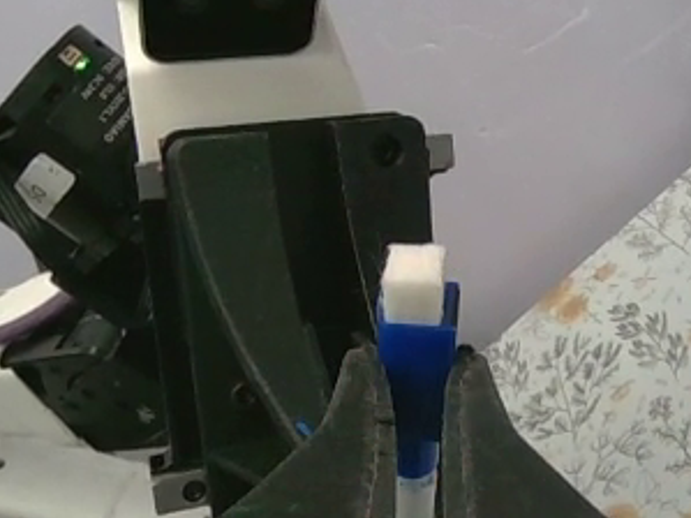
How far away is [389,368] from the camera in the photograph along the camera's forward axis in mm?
137

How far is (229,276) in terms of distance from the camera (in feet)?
0.648

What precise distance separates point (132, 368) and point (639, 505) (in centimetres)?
31.9

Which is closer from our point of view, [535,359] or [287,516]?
[287,516]

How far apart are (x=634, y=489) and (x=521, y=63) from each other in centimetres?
33.8

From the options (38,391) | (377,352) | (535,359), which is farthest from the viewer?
(535,359)

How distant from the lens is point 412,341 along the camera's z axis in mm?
135

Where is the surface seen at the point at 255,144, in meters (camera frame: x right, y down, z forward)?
(-0.020, -0.025, 0.205)

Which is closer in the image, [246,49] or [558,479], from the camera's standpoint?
[558,479]

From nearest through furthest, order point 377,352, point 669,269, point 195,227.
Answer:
point 377,352 → point 195,227 → point 669,269

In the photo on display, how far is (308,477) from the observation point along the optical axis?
0.094m

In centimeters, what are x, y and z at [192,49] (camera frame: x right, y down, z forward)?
(-3.6, -5.0, 22.2)

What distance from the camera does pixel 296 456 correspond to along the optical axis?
0.101m

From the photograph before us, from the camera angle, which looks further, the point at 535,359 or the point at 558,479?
the point at 535,359

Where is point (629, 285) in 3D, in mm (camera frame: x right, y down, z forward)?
(209, 19, 653)

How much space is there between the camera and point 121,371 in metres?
0.326

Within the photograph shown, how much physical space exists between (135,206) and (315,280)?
0.091 metres

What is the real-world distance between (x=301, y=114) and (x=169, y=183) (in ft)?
0.134

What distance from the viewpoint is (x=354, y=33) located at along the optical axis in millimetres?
679

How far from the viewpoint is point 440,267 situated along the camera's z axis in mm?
135

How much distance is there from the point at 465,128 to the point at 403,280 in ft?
1.955

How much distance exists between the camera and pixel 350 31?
26.69 inches

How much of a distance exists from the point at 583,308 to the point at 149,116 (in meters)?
0.513
